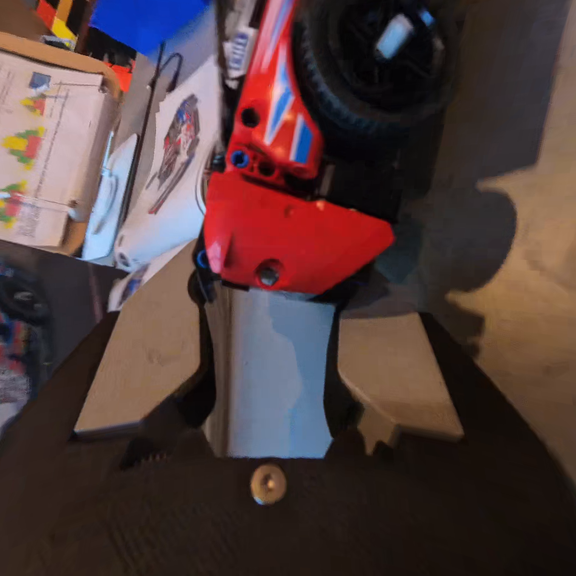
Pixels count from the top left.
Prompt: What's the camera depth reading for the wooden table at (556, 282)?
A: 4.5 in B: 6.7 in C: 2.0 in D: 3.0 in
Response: A

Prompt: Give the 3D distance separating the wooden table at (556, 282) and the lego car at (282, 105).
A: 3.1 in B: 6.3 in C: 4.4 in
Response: C

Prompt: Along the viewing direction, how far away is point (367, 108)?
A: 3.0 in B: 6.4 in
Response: A

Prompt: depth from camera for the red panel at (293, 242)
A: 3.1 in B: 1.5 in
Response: A

